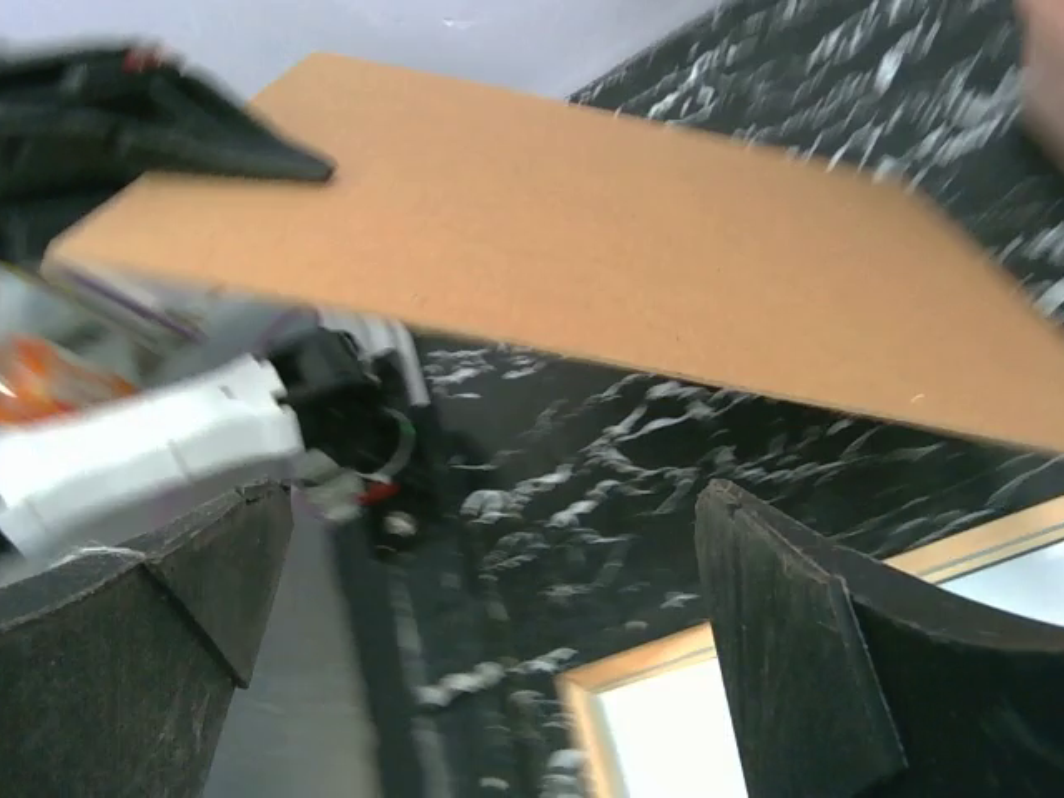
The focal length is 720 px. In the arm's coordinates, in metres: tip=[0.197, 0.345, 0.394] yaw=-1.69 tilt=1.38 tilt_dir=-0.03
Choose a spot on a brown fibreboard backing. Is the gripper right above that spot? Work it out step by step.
Brown fibreboard backing: pixel (526, 220)
Going straight down, the gripper lands at: (770, 682)
Offset right in the picture ≈ -0.032 m
Offset up in the picture ≈ 0.160 m
Picture right, in the arm's axes = (cos(yaw), sin(yaw)) = (cos(-1.69), sin(-1.69)) = (-0.119, -0.993)
Picture up, in the arm's axes = (-sin(yaw), cos(yaw)) = (0.993, -0.119)
Move = offset right × picture right + offset up × picture up = -0.032 × (-0.119, -0.993) + 0.160 × (0.993, -0.119) = (0.163, 0.013) m
Target = tip + move = (0.197, 0.345) + (0.163, 0.013) = (0.360, 0.358) m
Length of the move = √(0.163² + 0.013²) = 0.164 m
Lined up (within 0.02 m)? 0.164 ≥ 0.02, so no
